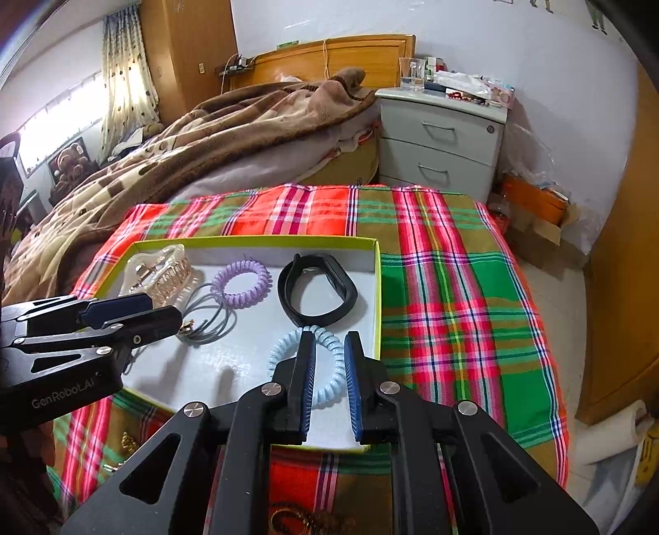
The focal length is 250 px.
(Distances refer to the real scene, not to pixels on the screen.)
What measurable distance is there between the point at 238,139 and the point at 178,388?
1.867 feet

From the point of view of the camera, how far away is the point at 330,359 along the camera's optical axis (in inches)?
6.44

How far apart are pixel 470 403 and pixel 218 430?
0.078 m

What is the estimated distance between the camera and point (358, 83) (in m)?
0.759

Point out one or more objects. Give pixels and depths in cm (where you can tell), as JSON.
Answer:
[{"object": "yellow-green rimmed white tray", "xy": [377, 288], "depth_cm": 16.8}, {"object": "cloth", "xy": [453, 288], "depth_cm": 19.2}, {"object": "flower charm", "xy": [187, 328]}, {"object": "gold chain", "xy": [297, 521]}, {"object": "black band", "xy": [317, 292]}, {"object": "light blue coil tie", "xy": [325, 383]}]

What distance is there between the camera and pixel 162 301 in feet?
0.635

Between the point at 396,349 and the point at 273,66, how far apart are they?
5.791 feet

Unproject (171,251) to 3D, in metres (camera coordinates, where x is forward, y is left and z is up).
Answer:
(0.217, 0.155, 0.024)

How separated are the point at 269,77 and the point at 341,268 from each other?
67.61 inches

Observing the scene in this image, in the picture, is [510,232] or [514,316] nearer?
[514,316]

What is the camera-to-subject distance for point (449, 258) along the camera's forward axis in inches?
8.46

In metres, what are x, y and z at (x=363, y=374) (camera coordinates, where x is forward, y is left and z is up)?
(0.086, -0.013, -0.035)

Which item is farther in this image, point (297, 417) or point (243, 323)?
point (243, 323)

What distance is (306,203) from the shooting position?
286 mm

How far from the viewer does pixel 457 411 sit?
6.2 cm

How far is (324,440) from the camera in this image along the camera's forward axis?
12.7cm

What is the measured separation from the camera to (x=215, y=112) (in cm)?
98.1

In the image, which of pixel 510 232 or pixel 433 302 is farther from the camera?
pixel 510 232
